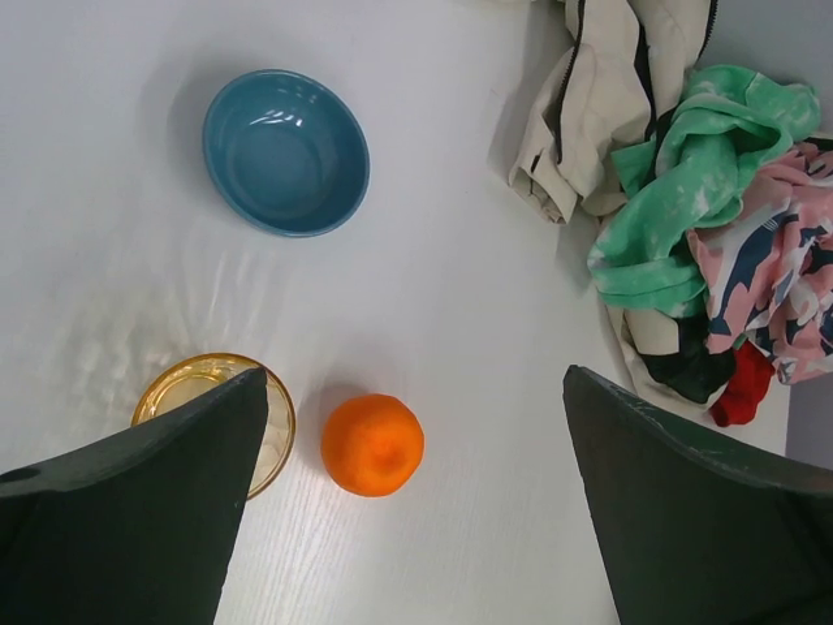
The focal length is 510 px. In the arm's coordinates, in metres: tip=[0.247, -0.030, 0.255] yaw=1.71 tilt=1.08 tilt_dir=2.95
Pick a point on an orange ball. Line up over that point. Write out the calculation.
Orange ball: pixel (374, 439)
Where the gripper would land: (241, 374)
Error right in the image ≈ 0.080 m
Error up in the image ≈ -0.046 m
Image right, in the arm's axes = (cos(yaw), sin(yaw)) = (cos(1.71), sin(1.71)) = (-0.139, 0.990)
Image up, in the arm's axes = (-sin(yaw), cos(yaw)) = (-0.990, -0.139)
Move = error right × image right + error up × image up = 0.080 × (-0.139, 0.990) + (-0.046) × (-0.990, -0.139) = (0.034, 0.086) m
New position = tip + move = (0.247, -0.030) + (0.034, 0.086) = (0.281, 0.056) m
Length of the move = √(0.034² + 0.086²) = 0.092 m
Lined up before moving (within 0.02 m)? 0.092 ≥ 0.02, so no
